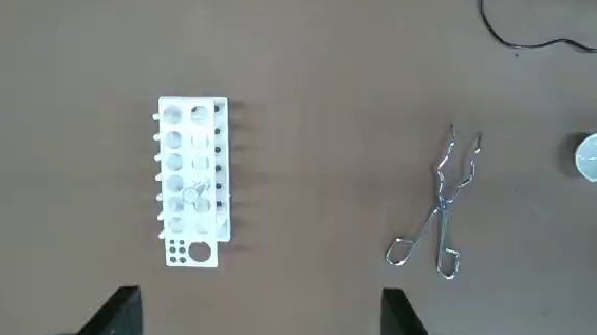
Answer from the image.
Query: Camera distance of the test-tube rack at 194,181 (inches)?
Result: About 20.8 in
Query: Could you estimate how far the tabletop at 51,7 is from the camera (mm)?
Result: About 587 mm
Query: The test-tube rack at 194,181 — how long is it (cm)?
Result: About 22.5 cm
